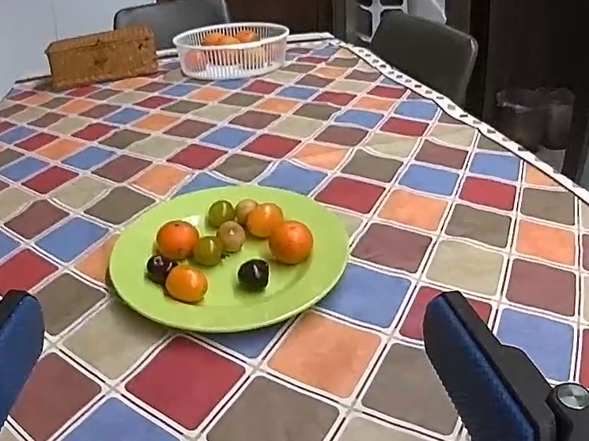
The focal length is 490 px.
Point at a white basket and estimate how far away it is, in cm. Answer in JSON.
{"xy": [262, 55], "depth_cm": 99.7}
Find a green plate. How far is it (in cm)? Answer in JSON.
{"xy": [228, 308], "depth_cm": 37.9}
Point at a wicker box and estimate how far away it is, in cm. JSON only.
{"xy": [122, 51], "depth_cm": 107.6}
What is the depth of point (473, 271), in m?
0.399
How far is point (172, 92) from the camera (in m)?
0.956
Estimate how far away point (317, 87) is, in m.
0.913
